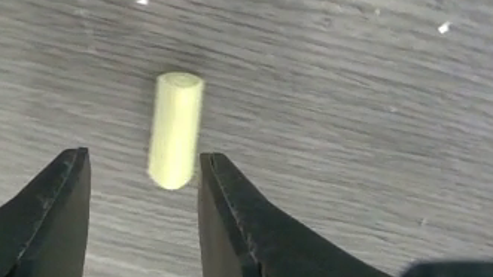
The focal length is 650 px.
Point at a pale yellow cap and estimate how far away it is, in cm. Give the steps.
Pixel: (175, 130)
Opposite edges: (169, 190), (181, 71)
Apparent size = √((181 − 169)² + (190 − 71)²) = 120 px
Physical size ≈ 3.5 cm
Depth = focal length × physical size ÷ apparent size = 650 × 3.5 ÷ 120 = 19.0 cm
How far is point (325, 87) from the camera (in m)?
0.177
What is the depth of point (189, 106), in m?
0.173
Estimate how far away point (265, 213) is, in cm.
10.3
